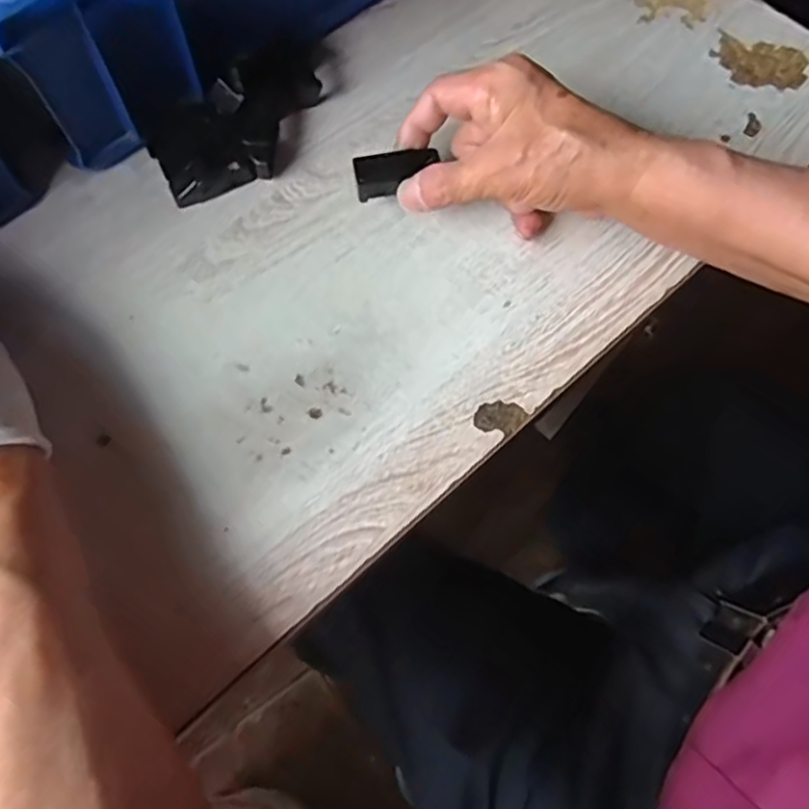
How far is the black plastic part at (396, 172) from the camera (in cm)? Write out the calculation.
Edges: (354, 175), (439, 160)
Real size ≈ 5.0 cm
Apparent size = √((439 − 354)² + (175 − 160)²) = 86 px
Focal length ≈ 700 px
Distance = focal length × real size / apparent size = 700 × 5.0 / 86 = 40.7 cm
